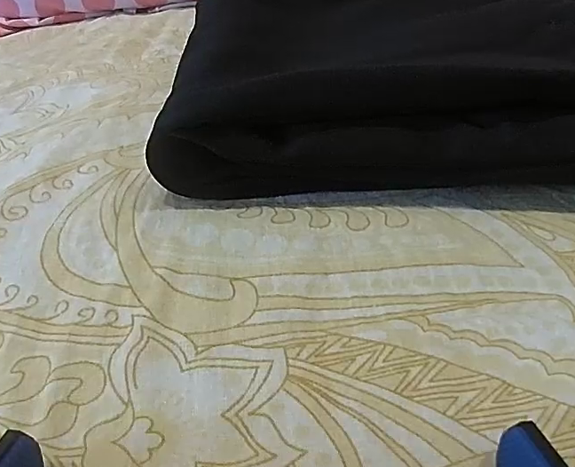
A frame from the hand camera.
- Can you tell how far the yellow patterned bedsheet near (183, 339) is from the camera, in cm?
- 13.7 cm
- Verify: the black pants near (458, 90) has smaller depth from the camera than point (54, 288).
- Nope
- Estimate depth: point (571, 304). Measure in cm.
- 14.9 cm
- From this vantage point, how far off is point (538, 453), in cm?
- 9.1 cm
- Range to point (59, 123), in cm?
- 24.1 cm
